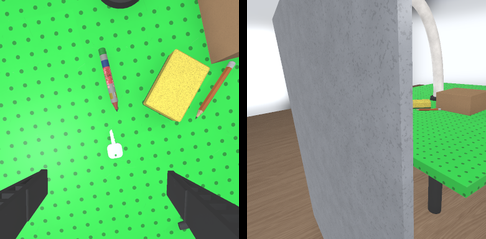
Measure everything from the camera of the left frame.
**Question:** camera to the marker near <108, 77> distance pls
**Answer:** 289 millimeters

**Question:** Depth estimate for pixel <221, 41>, please.
**Answer:** 272 millimeters

**Question:** How far do you reckon the key near <114, 148> is from pixel <63, 219>?
**Answer:** 163 millimeters

